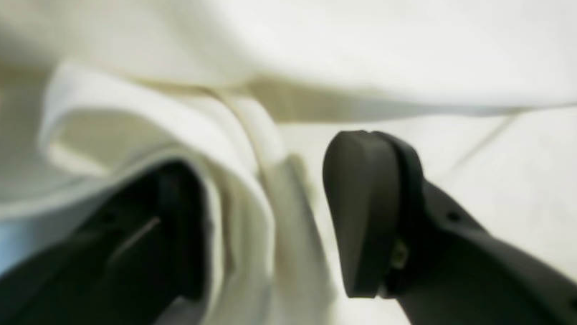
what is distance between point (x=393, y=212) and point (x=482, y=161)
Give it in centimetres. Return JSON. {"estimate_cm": 8.3}
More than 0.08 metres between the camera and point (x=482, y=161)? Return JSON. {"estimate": true}
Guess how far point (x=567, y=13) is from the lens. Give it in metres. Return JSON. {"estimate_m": 0.172}
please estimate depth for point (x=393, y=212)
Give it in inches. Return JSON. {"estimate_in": 3.3}
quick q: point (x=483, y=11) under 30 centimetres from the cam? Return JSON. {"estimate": true}
